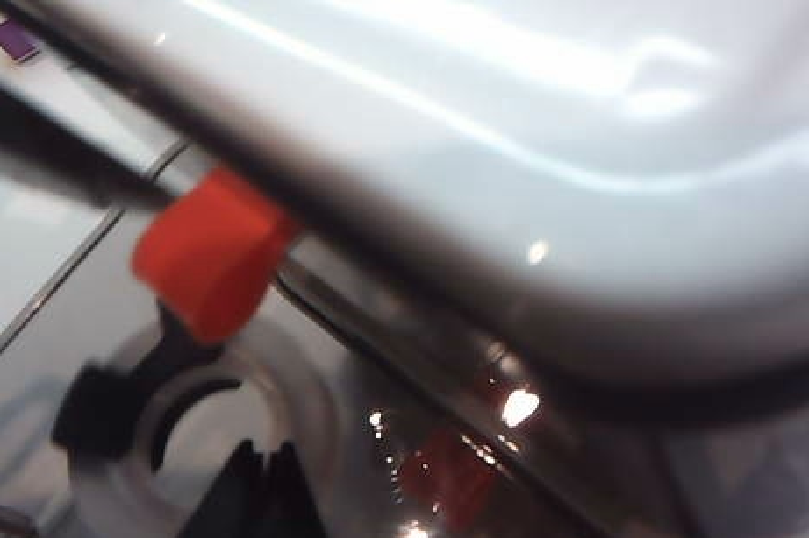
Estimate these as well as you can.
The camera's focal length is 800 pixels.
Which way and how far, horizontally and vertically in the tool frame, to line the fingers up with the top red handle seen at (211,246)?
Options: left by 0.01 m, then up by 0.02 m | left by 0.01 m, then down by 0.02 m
left by 0.01 m, then up by 0.02 m
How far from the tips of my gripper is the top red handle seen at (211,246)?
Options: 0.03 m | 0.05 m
0.03 m
